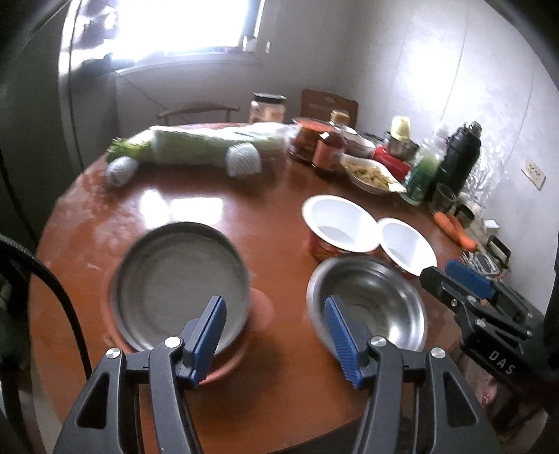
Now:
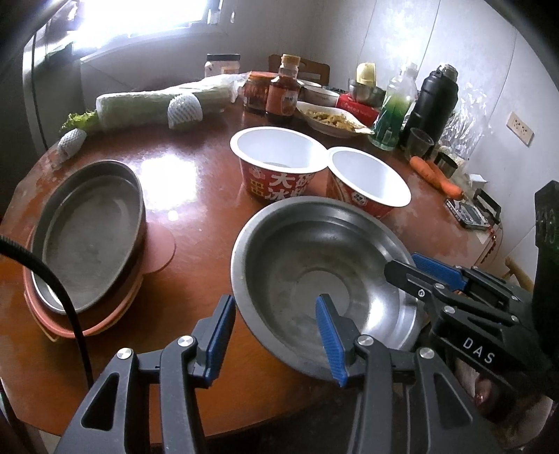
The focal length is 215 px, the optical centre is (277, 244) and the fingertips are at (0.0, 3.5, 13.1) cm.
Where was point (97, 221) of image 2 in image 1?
[190, 278]
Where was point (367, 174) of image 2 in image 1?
[405, 244]
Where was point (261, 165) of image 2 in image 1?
[332, 242]
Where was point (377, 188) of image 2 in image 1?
[411, 256]
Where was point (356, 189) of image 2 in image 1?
[398, 263]
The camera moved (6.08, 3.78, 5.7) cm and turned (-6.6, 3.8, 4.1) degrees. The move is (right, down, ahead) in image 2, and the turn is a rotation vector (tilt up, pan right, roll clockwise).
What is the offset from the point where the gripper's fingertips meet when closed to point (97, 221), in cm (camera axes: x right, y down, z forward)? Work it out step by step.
In image 1: (190, 278)
Lens distortion: too large to triangulate
Estimated depth ≈ 13.8 cm
Right of the camera ≈ -15.7 cm
Down from the camera ≈ -2.0 cm
Offset = (right, down, depth) − fingertips = (-15.7, -2.0, 13.8) − (0.0, 3.5, 13.1) = (-15.7, -5.5, 0.7) cm
Between the fingers? no
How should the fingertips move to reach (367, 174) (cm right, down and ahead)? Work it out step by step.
In image 1: (405, 244)
Lens distortion: too large to triangulate
Estimated depth ≈ 25.7 cm
Right of the camera ≈ 11.9 cm
Down from the camera ≈ -9.2 cm
Offset = (right, down, depth) − fingertips = (11.9, -9.2, 25.7) − (0.0, 3.5, 13.1) = (11.9, -12.7, 12.6) cm
Between the fingers? no
